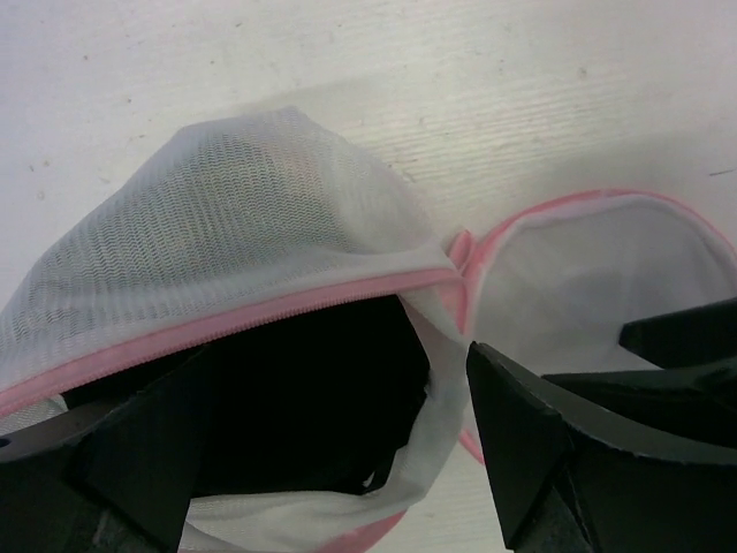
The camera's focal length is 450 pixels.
In the actual world, pixel <422, 399> is how far from the black bra at <311, 380> in centimeters?

Around 4.7 cm, point to point.

Not the pixel distance, the real one: how far is pixel <374, 469> from the laundry bag at <230, 219> in centimeters?

The distance is about 11.8 cm.

Do you think the black bra at <311, 380> or the laundry bag at <230, 219> is closer to the camera?

The laundry bag, I think.

how much behind pixel <422, 399> is pixel <143, 114>
Report lengths in centimeters.

Close to 3.1 cm.

camera to pixel <423, 150> distance pls
Report lengths in centimeters.

About 21.7 cm from the camera.

